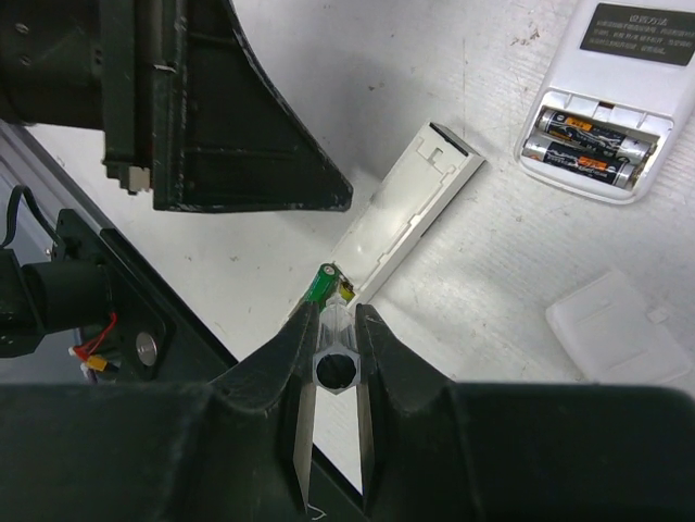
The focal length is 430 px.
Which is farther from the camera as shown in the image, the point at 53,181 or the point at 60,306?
the point at 53,181

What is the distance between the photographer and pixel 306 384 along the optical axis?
0.293 ft

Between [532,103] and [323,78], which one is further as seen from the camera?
[323,78]

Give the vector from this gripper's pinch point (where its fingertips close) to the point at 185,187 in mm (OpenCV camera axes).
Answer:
(-58, -46, 12)

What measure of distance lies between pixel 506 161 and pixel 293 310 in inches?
6.13

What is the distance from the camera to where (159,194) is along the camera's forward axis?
15.5 centimetres

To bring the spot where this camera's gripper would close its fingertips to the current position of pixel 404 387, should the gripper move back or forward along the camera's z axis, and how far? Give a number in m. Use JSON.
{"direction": "back", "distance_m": 0.073}

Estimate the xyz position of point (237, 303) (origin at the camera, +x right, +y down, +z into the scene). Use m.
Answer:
(-0.080, 0.033, 0.316)

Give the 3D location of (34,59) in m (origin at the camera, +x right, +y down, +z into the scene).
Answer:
(-0.106, -0.068, 0.144)

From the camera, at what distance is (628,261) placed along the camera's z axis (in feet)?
0.589

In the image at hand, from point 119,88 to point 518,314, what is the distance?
192 millimetres

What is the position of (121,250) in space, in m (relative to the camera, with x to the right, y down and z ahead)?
(-0.206, -0.008, 0.391)

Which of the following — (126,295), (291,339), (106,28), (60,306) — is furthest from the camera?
(126,295)

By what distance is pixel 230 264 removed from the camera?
31.6 centimetres

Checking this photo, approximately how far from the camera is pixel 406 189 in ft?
0.697

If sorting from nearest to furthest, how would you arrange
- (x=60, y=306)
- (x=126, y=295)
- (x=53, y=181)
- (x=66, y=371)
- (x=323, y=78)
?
(x=323, y=78) → (x=60, y=306) → (x=126, y=295) → (x=53, y=181) → (x=66, y=371)

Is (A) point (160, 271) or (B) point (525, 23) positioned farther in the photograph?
(A) point (160, 271)

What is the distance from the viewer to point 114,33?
0.138m

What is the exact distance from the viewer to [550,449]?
0.031 metres

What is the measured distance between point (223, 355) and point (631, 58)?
30.6 centimetres

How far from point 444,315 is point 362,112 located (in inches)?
4.82

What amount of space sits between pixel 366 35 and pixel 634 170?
154 mm

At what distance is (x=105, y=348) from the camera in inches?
16.01

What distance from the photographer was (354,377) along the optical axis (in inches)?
4.35

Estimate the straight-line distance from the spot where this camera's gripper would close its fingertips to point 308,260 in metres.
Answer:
0.128

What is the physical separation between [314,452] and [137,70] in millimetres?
248

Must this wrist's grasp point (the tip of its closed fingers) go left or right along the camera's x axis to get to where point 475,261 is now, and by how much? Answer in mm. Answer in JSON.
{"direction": "right", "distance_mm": 69}
